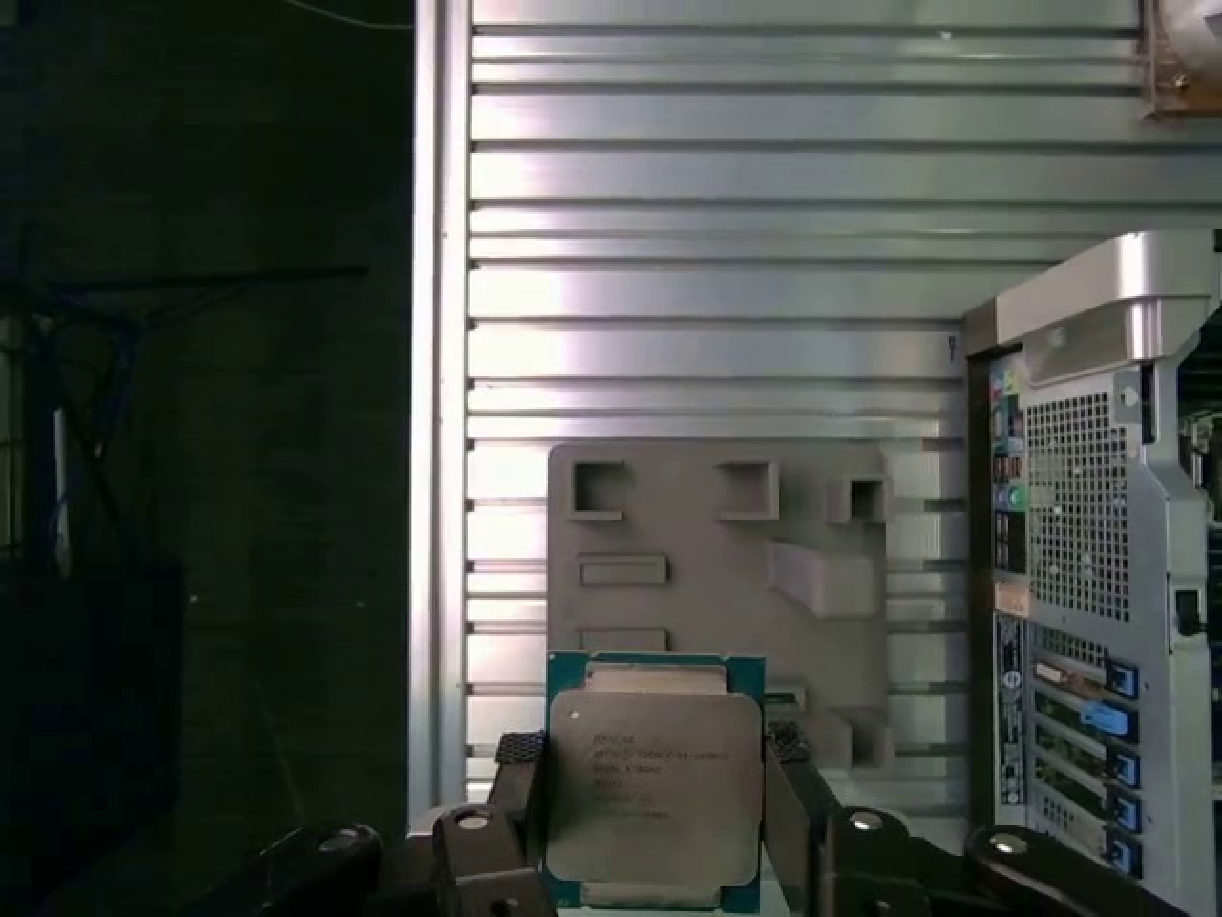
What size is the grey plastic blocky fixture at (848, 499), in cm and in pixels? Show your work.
Physical size ≈ 4.0 cm
Endpoints: (823, 499), (890, 499)
Size in pixels = 890 - 823 = 67 px
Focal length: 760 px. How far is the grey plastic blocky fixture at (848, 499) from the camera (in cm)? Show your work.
Depth = focal length × physical size / size in pixels = 760 × 4.0 / 67 = 45.4 cm
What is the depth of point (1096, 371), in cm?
37.3
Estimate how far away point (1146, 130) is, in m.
0.505
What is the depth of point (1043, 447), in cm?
42.2
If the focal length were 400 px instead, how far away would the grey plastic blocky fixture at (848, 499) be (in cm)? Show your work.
Depth = focal length × physical size / size in pixels = 400 × 4.0 / 67 = 23.9 cm
